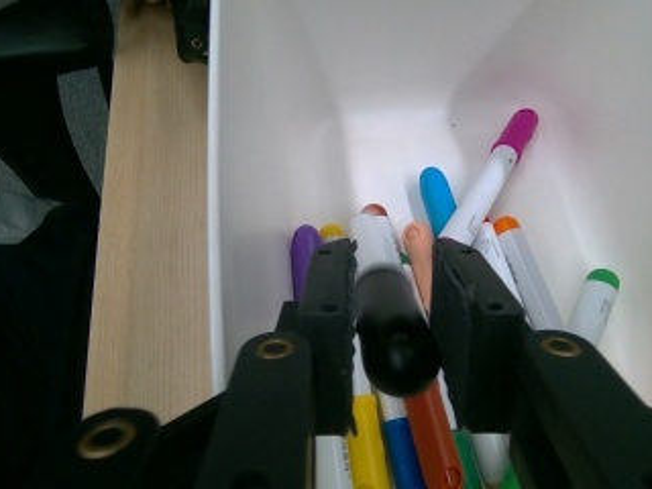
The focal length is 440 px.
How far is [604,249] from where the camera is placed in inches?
8.99

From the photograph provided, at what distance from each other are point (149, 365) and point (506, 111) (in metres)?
0.25

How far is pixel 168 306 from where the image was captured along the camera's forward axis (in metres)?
0.24

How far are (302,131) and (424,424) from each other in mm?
166

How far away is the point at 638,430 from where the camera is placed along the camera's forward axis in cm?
4.9

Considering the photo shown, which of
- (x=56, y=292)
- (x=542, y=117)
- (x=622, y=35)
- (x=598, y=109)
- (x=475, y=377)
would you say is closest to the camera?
(x=475, y=377)

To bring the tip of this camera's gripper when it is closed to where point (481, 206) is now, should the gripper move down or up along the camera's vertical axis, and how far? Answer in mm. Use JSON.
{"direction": "up", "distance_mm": 26}

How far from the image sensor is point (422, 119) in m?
0.27

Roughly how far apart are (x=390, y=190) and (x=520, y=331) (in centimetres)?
19.3

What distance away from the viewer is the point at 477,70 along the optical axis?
25.4 cm

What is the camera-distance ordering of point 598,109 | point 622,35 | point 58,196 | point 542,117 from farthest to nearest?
1. point 58,196
2. point 542,117
3. point 598,109
4. point 622,35

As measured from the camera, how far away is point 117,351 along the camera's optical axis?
9.08 inches

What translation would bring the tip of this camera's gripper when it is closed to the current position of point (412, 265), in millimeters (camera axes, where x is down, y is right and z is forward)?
(4, 27, 107)

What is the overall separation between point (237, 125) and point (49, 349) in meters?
0.26

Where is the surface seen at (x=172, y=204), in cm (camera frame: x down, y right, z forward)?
(-2.3, -8.8, 26.2)

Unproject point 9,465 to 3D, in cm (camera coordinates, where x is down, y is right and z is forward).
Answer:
(12.9, -18.3, 26.9)

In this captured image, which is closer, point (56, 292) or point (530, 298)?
point (530, 298)

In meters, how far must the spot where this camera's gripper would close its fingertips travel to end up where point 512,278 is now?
0.13

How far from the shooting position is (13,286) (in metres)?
0.32

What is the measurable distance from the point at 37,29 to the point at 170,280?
210mm

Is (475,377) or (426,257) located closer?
(475,377)

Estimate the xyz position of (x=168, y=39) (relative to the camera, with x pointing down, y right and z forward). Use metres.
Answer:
(-0.143, -0.109, 0.315)

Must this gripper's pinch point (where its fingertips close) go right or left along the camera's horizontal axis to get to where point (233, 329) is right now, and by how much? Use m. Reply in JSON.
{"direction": "left", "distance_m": 0.032}

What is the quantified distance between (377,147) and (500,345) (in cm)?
21.2

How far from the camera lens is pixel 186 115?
28.8 cm

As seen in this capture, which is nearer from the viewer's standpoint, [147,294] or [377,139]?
[147,294]

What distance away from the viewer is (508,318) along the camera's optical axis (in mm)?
70
